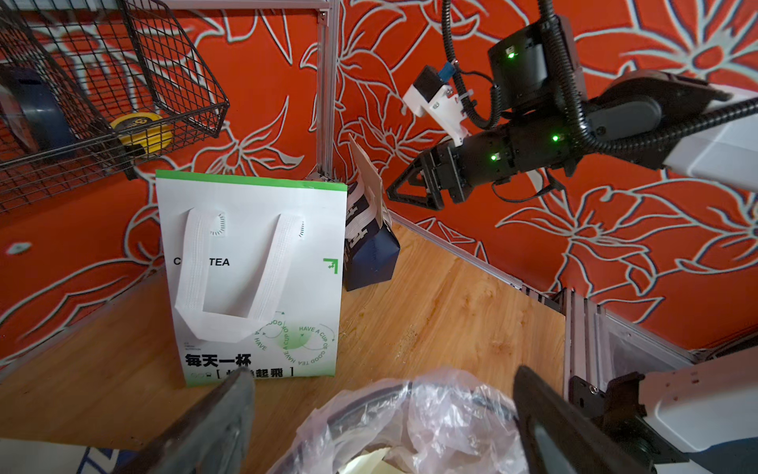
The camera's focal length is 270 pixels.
> Is the white-and-green bag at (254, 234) positioned less than 10 cm from the arm's fingertips?
no
